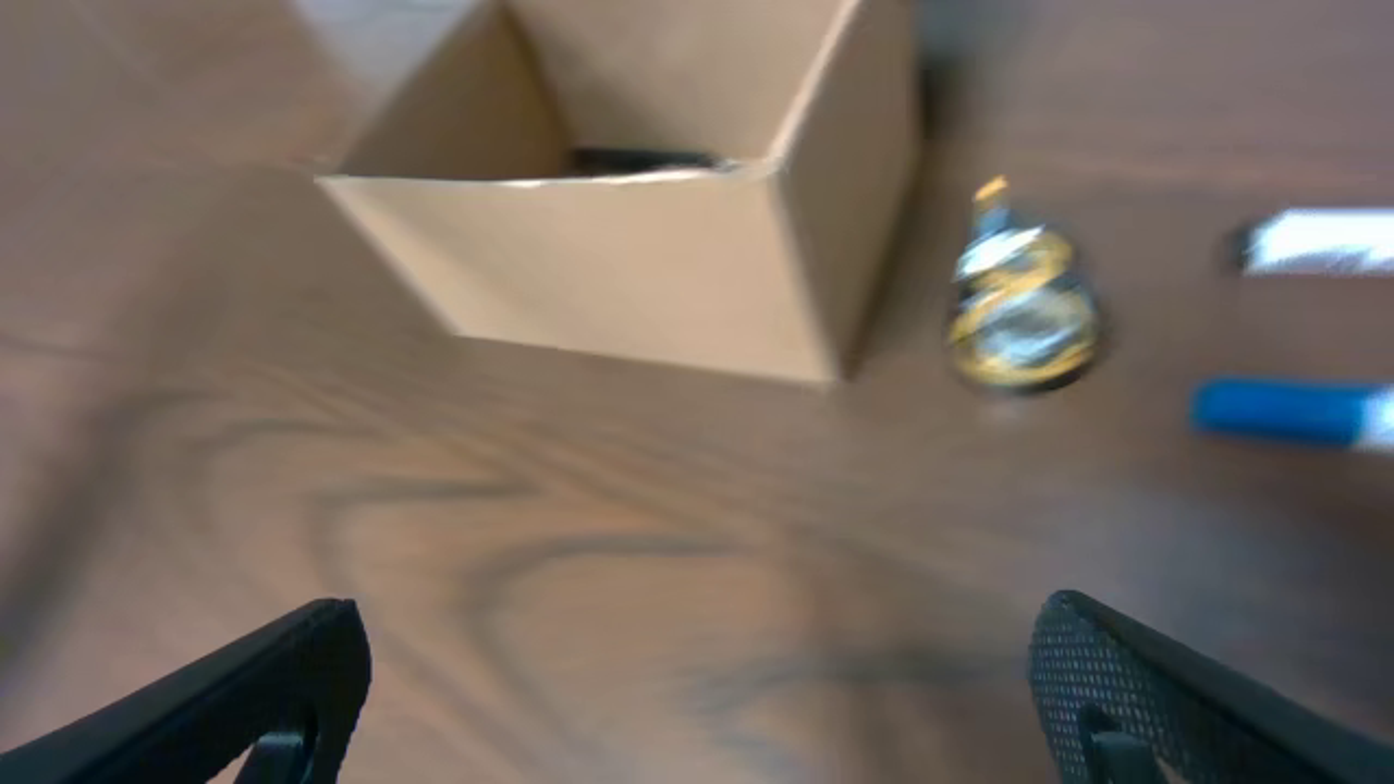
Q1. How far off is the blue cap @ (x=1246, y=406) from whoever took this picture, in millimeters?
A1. Looks like 194 millimeters.

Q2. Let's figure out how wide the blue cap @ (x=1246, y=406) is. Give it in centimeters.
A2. Somewhere near 1.6 centimeters.

